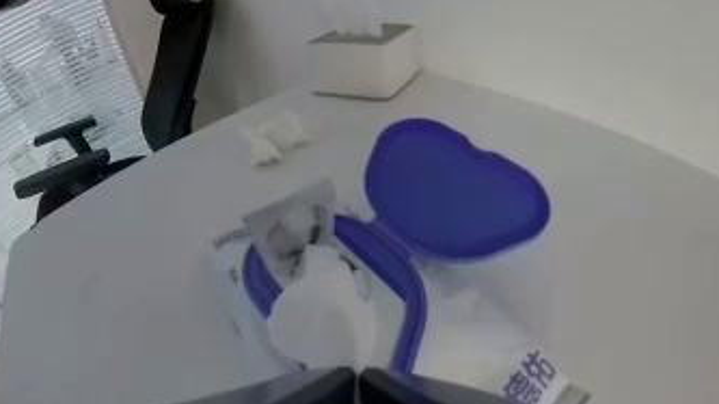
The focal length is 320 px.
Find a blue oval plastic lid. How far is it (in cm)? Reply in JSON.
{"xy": [452, 202], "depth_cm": 16.9}
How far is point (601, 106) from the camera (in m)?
0.310
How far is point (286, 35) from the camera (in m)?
0.664
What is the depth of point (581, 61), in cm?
29.9
